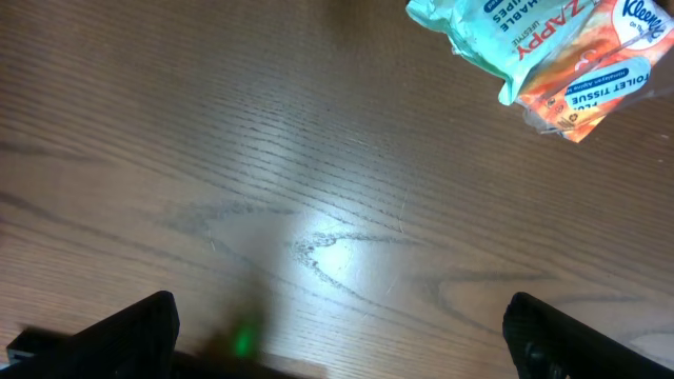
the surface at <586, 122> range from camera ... 19.8 centimeters
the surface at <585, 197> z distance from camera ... 25.2 centimeters
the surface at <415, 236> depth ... 27.1 centimeters
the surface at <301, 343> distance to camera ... 32.9 centimeters
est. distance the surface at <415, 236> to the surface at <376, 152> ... 7.8 centimeters
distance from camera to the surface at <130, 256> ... 28.8 centimeters
